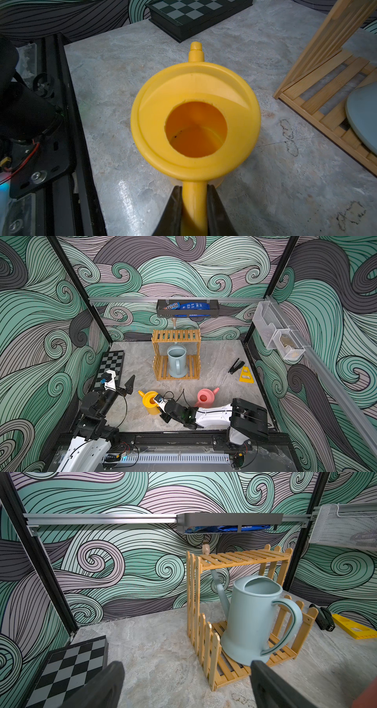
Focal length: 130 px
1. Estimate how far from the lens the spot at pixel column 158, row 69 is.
The spot at pixel column 158, row 69 appears at a camera distance of 0.286 m.
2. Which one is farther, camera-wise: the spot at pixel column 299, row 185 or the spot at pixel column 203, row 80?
Comparing the spot at pixel column 299, row 185 with the spot at pixel column 203, row 80, the object at greater depth is the spot at pixel column 299, row 185.
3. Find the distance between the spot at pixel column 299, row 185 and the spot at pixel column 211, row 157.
The spot at pixel column 211, row 157 lies at a distance from the spot at pixel column 299, row 185 of about 0.174 m.
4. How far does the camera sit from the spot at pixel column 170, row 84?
The distance between the lens and the spot at pixel column 170, row 84 is 0.107 m.
